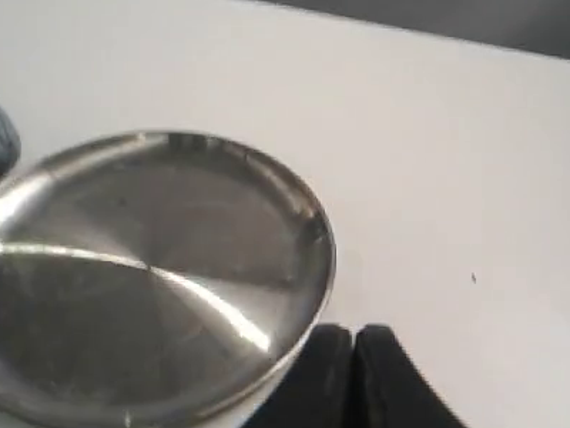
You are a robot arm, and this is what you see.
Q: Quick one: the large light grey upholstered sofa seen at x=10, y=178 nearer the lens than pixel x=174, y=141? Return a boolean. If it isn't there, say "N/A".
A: N/A
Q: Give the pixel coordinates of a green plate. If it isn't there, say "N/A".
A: N/A
